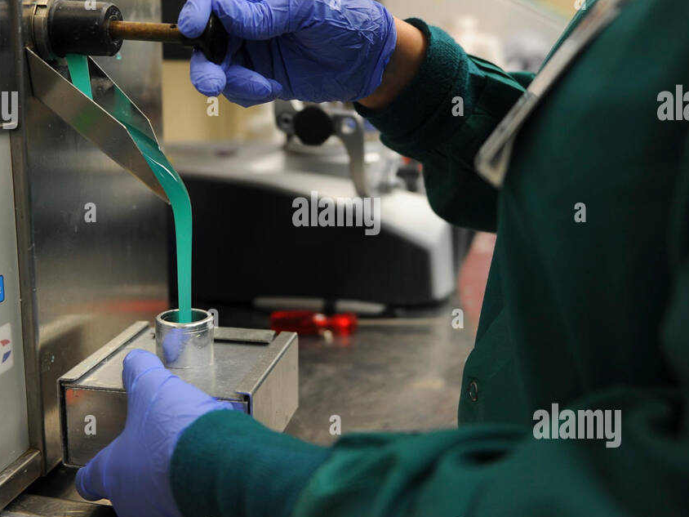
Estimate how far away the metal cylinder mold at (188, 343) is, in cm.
67.6
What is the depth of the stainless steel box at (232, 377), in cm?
66.9
